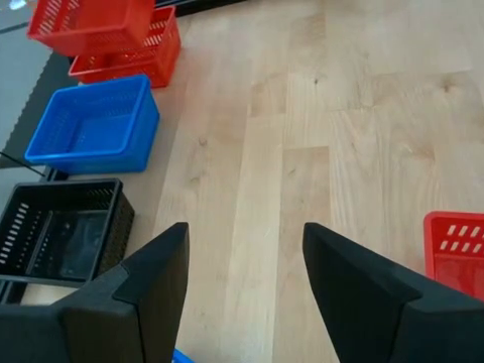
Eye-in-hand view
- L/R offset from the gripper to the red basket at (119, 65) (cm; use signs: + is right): -14.8
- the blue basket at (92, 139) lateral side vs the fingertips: left
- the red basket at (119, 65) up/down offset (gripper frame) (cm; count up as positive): 5.7
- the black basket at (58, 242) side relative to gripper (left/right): left
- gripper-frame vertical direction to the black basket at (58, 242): down
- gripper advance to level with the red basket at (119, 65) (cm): 38.6
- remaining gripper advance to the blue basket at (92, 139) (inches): 14.1
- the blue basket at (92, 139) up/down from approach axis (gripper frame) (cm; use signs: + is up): -4.2
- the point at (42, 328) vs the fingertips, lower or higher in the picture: lower
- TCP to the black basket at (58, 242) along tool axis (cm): 24.9
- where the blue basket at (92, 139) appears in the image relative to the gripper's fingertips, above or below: above
